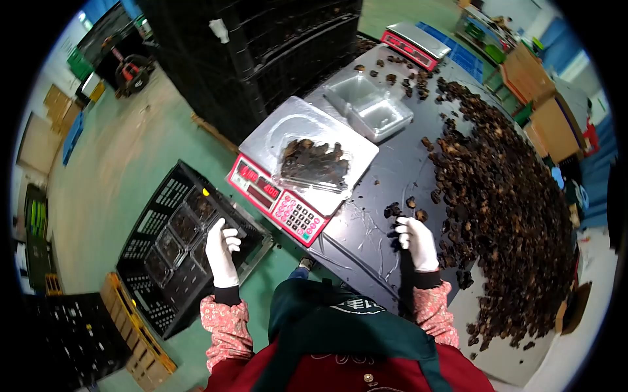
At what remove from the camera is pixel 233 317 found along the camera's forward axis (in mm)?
337

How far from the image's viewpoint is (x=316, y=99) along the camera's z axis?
2.054 ft

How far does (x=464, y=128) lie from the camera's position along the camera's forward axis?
627 millimetres

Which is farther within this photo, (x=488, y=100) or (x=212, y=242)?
(x=488, y=100)

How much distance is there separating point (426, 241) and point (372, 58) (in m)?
0.765

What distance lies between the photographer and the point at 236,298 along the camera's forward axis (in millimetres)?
363

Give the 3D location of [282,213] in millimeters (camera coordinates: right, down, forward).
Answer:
(-88, 23, 501)

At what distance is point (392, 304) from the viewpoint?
0.494m

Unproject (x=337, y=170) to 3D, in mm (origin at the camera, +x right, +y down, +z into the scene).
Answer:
(43, -71, 417)

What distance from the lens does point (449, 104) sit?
631 millimetres

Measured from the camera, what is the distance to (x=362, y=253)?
522 millimetres

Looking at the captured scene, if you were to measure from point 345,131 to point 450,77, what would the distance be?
757mm

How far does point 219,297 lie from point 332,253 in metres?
0.306

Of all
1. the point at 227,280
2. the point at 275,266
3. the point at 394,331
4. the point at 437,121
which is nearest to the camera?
the point at 394,331

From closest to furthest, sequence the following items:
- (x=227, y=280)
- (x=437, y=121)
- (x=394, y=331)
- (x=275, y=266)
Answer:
(x=394, y=331) → (x=227, y=280) → (x=437, y=121) → (x=275, y=266)

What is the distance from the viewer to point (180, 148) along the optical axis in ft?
4.820

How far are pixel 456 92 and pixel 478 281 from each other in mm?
766

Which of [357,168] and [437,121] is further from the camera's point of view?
[437,121]

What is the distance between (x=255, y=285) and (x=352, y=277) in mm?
920

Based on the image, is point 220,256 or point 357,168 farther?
point 357,168

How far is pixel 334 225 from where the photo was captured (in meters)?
0.535

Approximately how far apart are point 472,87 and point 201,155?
1953 mm

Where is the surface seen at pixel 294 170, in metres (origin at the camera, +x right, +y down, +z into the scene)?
(-0.049, -0.072, 0.414)
